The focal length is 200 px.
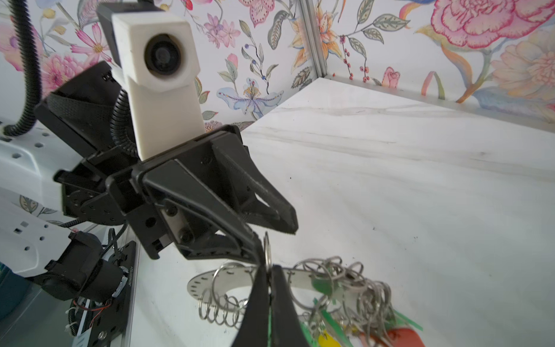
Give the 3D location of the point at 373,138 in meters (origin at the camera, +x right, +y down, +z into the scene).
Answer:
(0.199, -0.069, 0.424)

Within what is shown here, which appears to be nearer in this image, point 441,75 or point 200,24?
point 441,75

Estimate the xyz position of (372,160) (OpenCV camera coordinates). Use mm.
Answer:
(180, -23, 388)

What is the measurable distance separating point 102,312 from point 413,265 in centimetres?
53.7

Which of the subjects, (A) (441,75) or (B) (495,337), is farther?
(A) (441,75)

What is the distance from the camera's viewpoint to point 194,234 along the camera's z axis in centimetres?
13.3

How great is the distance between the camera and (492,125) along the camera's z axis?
0.345 metres

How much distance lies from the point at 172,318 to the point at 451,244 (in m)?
0.419

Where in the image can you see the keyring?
(206, 282)

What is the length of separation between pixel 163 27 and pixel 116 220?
0.201 meters

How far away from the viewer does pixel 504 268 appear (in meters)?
0.233

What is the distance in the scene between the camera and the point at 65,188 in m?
0.183

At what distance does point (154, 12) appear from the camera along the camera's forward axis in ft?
0.326

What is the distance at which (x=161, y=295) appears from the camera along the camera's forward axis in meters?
0.365

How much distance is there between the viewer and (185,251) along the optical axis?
136 millimetres

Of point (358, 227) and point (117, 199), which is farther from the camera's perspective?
point (358, 227)

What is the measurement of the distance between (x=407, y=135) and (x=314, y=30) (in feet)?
1.524

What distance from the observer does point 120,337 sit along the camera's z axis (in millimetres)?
340

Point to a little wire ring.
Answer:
(267, 248)
